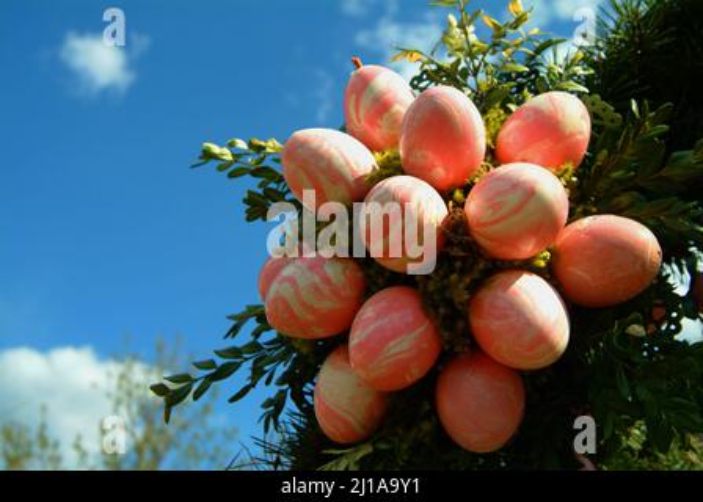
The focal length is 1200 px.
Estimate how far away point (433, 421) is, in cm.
62.9
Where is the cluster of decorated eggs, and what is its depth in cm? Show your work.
Pixel: (491, 223)
Edge pixels: (338, 440), (548, 94)
Size in the image = √((548 − 338)² + (440 − 94)²) = 405 px
Physical size ≈ 20.6 cm
Depth = focal length × physical size / size in the image = 1200 × 20.6 / 405 = 61.0 cm
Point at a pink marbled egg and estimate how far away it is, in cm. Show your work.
Pixel: (606, 259)
Edge pixels: (553, 269), (661, 251)
Size in the image = √((661 − 553)² + (269 − 251)²) = 109 px
Physical size ≈ 5.6 cm
Depth = focal length × physical size / size in the image = 1200 × 5.6 / 109 = 61.7 cm
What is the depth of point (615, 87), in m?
0.808
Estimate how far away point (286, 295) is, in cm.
62.3
